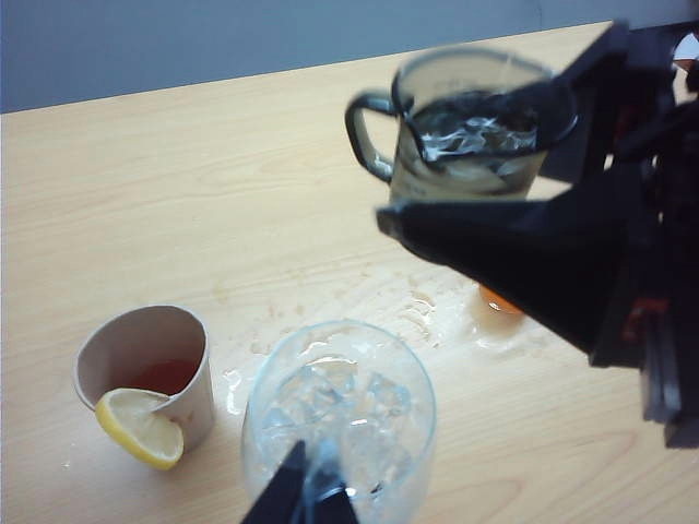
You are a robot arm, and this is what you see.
Operator: the camera and point [569, 452] less than 50 cm apart?
Robot: yes
Operator: Depth estimate for the cup at [437, 164], please. Round it.
Robot: approx. 16 cm
Operator: how far away is point [59, 313] from the camera in this shot
Round it.
Robot: approx. 42 cm
Operator: Which is nearest the camera out of point [528, 496] and point [597, 121]?
Robot: point [597, 121]
Operator: the depth at point [528, 48]? Round it.
Robot: approx. 76 cm
